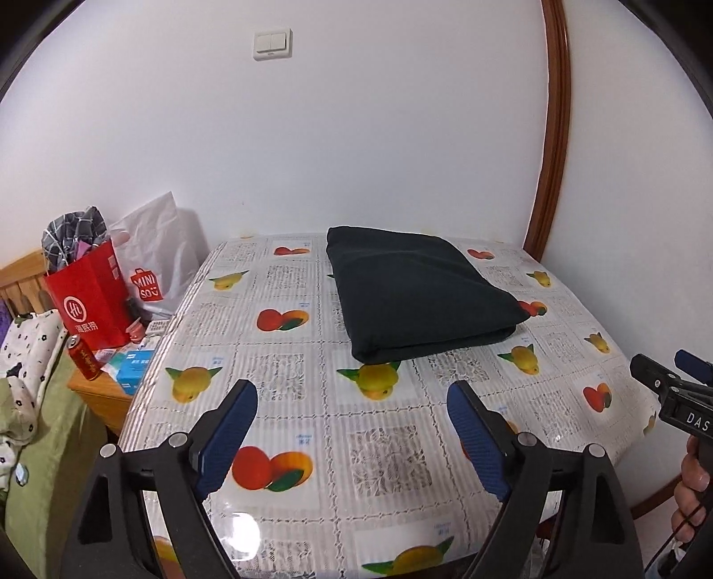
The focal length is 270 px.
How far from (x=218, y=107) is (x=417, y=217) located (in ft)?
2.000

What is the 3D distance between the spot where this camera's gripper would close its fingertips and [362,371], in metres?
0.227

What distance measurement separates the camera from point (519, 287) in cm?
56.0

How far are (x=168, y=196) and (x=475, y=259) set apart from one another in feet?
2.617

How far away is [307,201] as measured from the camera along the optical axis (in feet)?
2.150

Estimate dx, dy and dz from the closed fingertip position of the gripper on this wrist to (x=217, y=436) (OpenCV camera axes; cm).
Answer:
(-4.4, 0.7, -5.6)

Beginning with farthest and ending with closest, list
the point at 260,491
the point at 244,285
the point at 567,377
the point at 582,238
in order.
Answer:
1. the point at 582,238
2. the point at 244,285
3. the point at 567,377
4. the point at 260,491

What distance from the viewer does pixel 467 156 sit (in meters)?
0.611

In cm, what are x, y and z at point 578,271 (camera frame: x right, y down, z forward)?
(68.2, -11.3, 61.3)

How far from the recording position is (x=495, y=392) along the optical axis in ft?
1.063

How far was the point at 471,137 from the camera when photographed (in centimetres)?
58.0

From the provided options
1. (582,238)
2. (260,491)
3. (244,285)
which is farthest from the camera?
(582,238)

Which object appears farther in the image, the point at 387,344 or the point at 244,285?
the point at 244,285

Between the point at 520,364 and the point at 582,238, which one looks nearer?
the point at 520,364

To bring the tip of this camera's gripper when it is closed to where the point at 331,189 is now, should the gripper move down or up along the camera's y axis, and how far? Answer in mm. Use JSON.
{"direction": "up", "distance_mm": 335}

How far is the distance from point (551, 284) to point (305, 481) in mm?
712

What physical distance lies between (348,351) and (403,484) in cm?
20.0

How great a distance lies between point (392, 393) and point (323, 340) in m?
0.131

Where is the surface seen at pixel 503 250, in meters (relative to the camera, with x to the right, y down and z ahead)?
(0.455, -0.173, 0.721)

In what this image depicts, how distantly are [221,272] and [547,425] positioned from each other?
643 millimetres

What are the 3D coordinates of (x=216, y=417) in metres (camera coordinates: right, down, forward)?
(-0.047, 0.038, 0.082)

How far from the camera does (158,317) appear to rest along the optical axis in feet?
2.065

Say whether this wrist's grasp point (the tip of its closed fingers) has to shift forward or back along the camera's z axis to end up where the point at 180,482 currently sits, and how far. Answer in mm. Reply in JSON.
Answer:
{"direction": "back", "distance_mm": 78}

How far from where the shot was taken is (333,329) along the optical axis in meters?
0.417

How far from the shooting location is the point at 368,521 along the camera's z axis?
0.196 meters

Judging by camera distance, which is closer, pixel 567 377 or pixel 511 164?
pixel 567 377

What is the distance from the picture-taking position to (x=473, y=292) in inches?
15.83
